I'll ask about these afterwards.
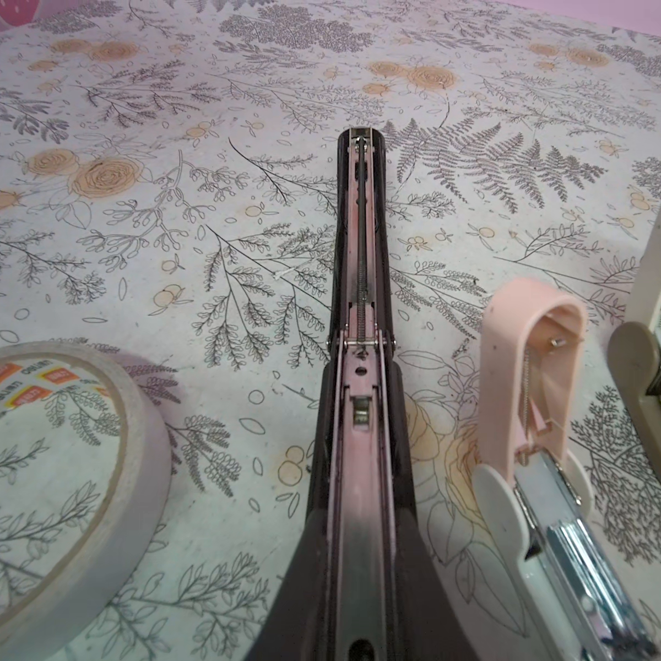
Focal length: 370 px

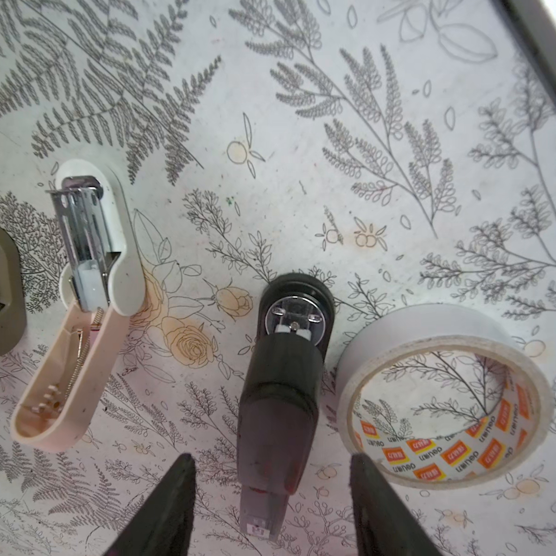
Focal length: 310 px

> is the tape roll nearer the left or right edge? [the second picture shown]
right
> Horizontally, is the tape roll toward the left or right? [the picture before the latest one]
left
